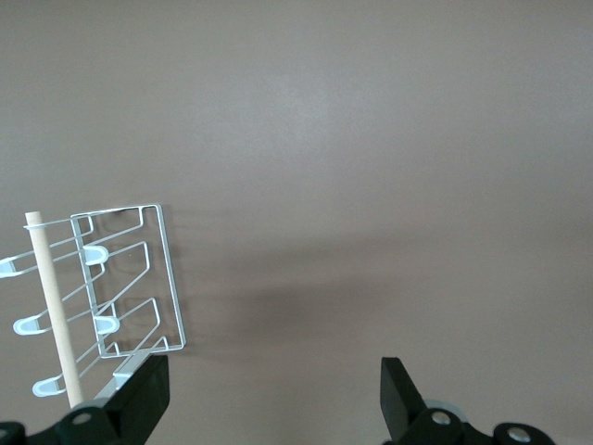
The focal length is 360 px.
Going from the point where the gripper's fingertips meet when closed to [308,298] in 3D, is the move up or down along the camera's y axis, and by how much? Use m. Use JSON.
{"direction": "down", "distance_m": 0.049}

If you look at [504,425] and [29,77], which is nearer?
[504,425]

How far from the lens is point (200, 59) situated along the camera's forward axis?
0.496 m

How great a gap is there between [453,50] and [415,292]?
351 millimetres

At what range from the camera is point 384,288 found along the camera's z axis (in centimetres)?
54.7

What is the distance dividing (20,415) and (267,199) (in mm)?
540

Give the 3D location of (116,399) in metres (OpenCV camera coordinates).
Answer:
(-0.059, 0.056, 0.115)

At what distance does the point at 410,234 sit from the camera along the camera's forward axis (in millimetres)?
534

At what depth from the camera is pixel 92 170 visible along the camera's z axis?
521 millimetres

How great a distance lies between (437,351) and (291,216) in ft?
1.032

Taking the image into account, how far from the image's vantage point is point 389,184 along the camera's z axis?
1.715 feet

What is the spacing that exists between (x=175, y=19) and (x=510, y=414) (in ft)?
2.585

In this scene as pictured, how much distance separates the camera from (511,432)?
95 millimetres

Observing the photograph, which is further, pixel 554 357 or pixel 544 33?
pixel 554 357

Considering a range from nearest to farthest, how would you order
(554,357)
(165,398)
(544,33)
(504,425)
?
(504,425)
(165,398)
(544,33)
(554,357)

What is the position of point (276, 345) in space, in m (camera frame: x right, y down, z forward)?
(-0.036, 0.186, 0.563)

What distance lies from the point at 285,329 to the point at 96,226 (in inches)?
12.78

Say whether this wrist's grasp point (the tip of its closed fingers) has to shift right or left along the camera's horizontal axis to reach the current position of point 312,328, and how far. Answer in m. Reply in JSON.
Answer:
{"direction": "right", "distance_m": 0.031}

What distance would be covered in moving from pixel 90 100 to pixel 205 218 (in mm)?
231

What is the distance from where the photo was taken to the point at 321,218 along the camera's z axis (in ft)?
1.741

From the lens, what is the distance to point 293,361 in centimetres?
56.7

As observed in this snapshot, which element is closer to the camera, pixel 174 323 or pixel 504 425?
pixel 504 425

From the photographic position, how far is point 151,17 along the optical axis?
48.8 cm

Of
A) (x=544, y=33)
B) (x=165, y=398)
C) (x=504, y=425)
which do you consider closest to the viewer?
(x=504, y=425)

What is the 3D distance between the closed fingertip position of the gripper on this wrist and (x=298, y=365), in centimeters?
43.4

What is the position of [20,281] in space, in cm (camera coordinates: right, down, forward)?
(-42.9, 8.4, 54.8)

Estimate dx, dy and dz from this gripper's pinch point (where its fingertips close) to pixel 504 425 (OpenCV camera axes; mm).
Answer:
(67, -7, -66)
